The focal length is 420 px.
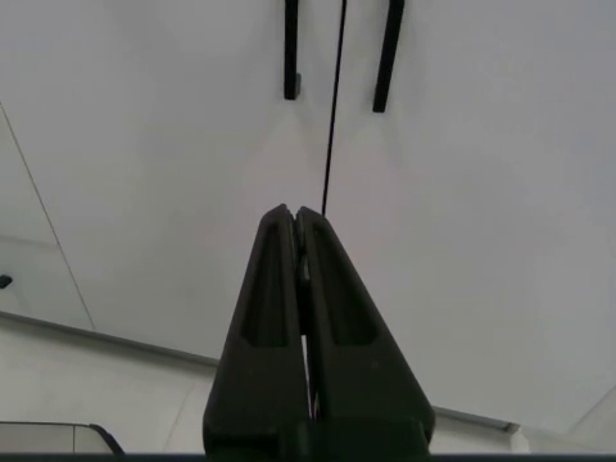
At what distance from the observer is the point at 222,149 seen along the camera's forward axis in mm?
428

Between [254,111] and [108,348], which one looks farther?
[108,348]

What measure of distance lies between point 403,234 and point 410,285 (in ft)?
0.245

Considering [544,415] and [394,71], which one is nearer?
[394,71]

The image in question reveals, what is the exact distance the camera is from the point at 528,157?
0.385 metres

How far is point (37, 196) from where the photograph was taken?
52.3cm

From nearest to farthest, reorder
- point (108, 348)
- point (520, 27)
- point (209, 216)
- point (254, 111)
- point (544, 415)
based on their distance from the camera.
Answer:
1. point (520, 27)
2. point (254, 111)
3. point (209, 216)
4. point (544, 415)
5. point (108, 348)

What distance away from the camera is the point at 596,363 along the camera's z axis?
53.5cm

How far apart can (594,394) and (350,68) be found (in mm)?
523

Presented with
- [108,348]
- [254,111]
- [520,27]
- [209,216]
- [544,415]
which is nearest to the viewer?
[520,27]

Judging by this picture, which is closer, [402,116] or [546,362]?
[402,116]

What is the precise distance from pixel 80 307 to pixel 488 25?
2.223 feet

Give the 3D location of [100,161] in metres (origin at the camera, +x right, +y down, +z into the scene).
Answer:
(-0.242, -0.082, 0.467)

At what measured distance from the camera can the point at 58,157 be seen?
47.5 centimetres

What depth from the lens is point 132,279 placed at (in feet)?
1.931

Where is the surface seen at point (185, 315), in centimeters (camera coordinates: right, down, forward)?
(-18.5, 12.7, 61.5)

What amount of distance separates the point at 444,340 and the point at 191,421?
1.457ft

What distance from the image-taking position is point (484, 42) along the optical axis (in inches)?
13.17

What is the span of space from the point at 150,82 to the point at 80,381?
606mm

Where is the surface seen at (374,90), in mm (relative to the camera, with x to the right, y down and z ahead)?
(56, -121, 368)

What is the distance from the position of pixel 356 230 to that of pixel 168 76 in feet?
0.811

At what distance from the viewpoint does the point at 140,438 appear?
0.673 meters

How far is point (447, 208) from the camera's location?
425 millimetres
